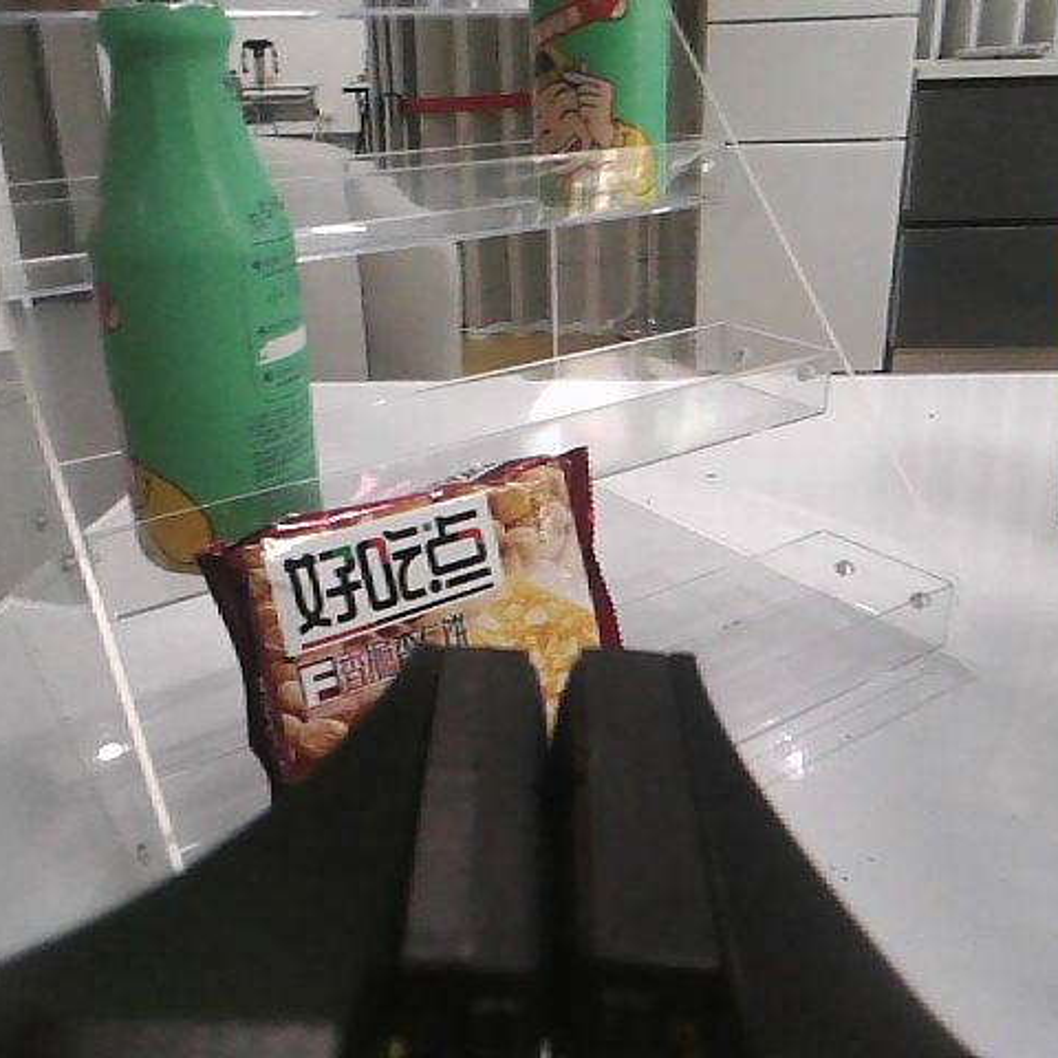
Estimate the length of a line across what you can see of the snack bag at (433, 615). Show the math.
True size ≈ 13.2 cm
Opposite edges: (242, 664), (598, 574)
Apparent size = √((598 - 242)² + (664 - 574)²) = 367 px
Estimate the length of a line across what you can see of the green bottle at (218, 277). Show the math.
True size ≈ 6.2 cm
Opposite edges: (98, 295), (297, 267)
Apparent size = √((297 - 98)² + (295 - 267)²) = 201 px
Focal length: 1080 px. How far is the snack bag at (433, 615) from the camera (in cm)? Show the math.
Depth = focal length · true size / apparent size = 1080 · 13.2 / 367 = 38.8 cm
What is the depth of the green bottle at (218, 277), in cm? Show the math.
Depth = focal length · true size / apparent size = 1080 · 6.2 / 201 = 33.3 cm
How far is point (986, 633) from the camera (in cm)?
51.4
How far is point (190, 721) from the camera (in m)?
0.466
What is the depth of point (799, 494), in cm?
68.2
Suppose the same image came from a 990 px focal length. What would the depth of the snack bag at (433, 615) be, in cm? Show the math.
Depth = focal length · true size / apparent size = 990 · 13.2 / 367 = 35.6 cm
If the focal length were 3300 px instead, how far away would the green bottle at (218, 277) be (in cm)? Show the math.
Depth = focal length · true size / apparent size = 3300 · 6.2 / 201 = 101.8 cm
